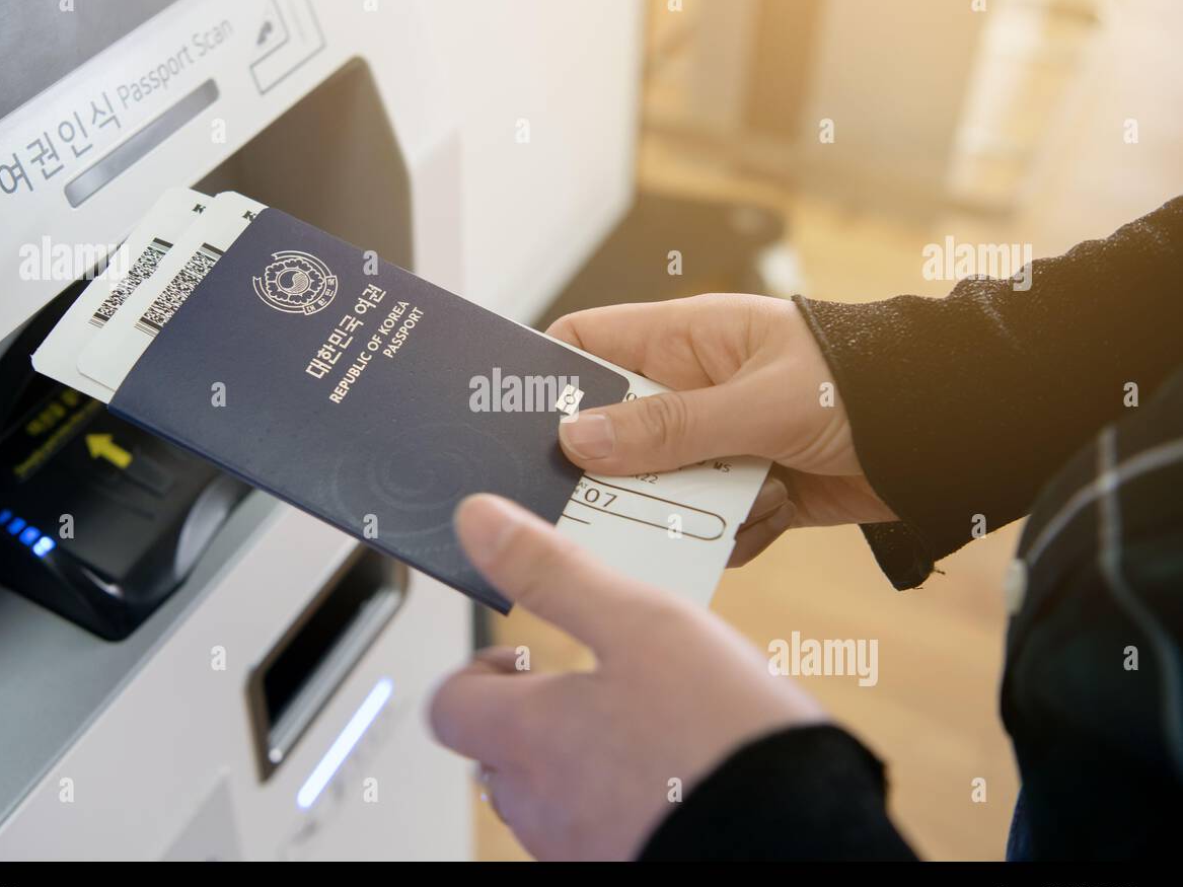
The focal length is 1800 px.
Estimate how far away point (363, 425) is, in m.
0.483
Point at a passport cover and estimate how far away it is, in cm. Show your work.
Pixel: (360, 394)
Endpoints: (166, 327), (577, 469)
Size in pixels = √((577 − 166)² + (469 − 327)²) = 435 px
Actual size ≈ 11.8 cm
Depth = focal length × actual size ÷ size in pixels = 1800 × 11.8 ÷ 435 = 48.8 cm
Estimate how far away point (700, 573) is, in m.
0.475
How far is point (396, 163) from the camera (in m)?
0.572
